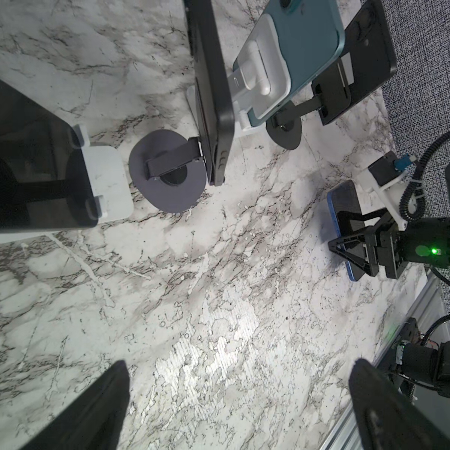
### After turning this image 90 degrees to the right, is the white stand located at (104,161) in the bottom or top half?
top

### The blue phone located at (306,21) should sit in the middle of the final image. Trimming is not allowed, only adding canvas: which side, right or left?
right

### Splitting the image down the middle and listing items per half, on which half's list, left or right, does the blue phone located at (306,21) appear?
right

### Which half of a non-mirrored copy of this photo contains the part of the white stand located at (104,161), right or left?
left

